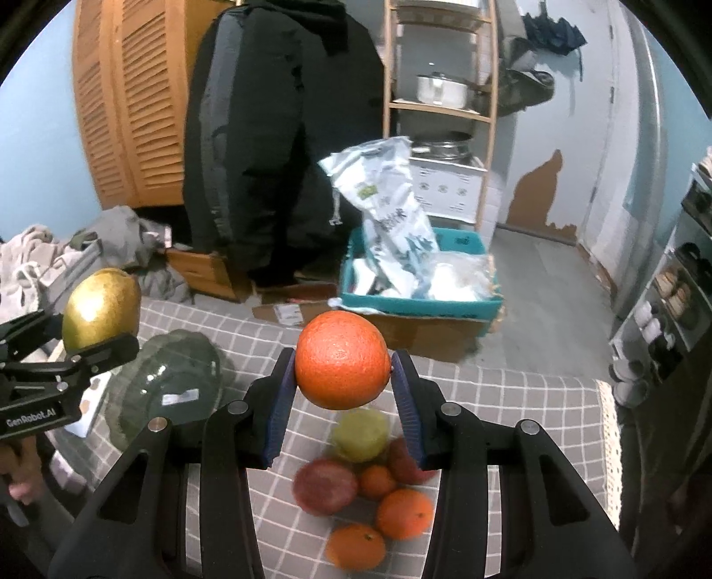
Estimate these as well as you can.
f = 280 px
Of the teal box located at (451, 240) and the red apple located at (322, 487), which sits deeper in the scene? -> The teal box.
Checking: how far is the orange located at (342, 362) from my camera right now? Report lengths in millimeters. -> 99 millimeters.
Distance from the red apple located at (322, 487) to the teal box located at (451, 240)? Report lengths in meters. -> 0.673 meters.
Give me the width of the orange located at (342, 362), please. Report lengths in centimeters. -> 3.8 centimeters.
